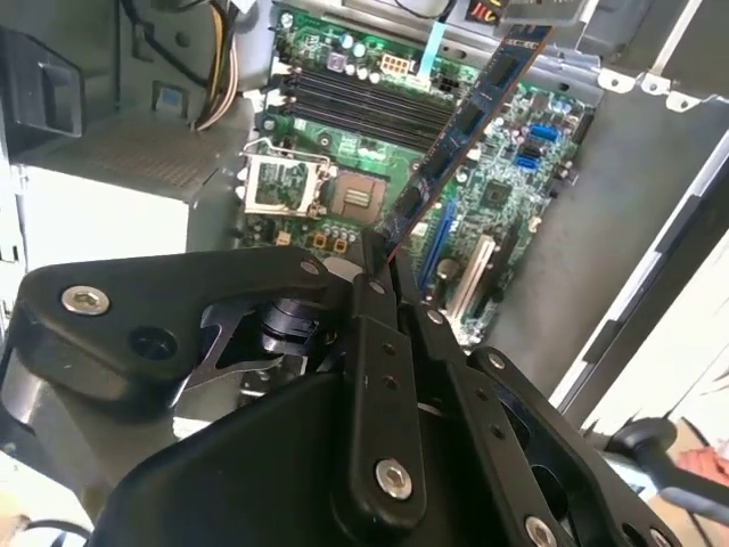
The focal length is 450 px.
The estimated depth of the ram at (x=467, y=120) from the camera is 14.1 centimeters.
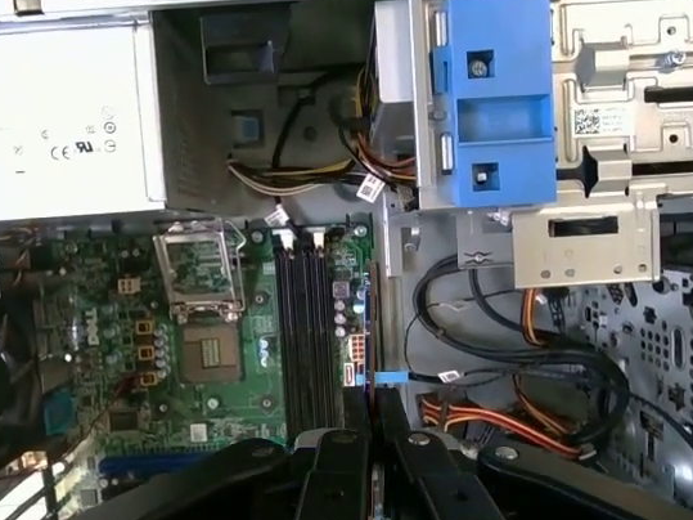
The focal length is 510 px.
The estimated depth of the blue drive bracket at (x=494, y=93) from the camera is 19.7 centimeters.
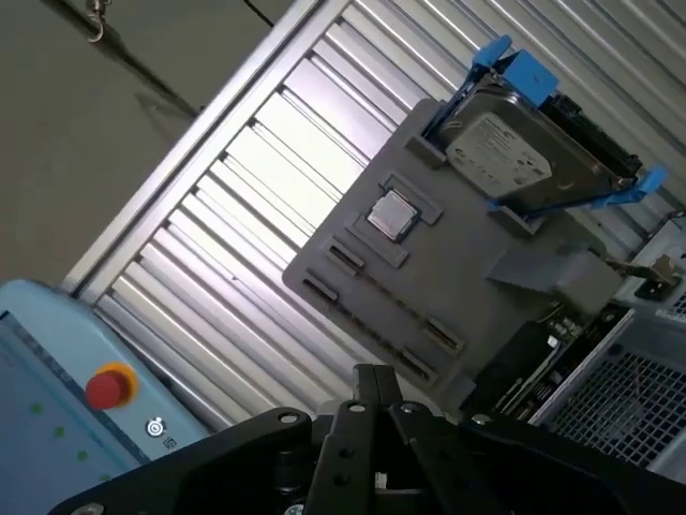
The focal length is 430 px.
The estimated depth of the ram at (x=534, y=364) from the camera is 30.7 centimeters.
